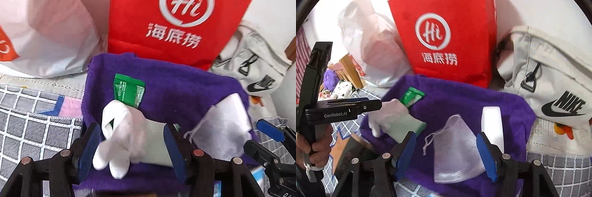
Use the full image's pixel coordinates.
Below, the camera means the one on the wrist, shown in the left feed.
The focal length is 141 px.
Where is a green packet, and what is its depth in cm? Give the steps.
Position in the image: (129, 93)
Edges: (113, 86), (143, 95)
Span in pixels = √((143 − 113)² + (95 − 86)²) = 31 px
Actual span ≈ 5.3 cm
Depth = focal length × actual span ÷ span in pixels = 141 × 5.3 ÷ 31 = 24.1 cm
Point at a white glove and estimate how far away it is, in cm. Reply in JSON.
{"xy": [124, 132], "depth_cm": 14.5}
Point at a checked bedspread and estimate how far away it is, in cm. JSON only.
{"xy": [19, 125], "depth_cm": 17.4}
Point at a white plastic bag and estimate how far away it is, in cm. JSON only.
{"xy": [31, 11], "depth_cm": 10.1}
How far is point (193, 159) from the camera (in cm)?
7.1
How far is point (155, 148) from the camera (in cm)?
18.2
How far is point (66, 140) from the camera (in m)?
0.182
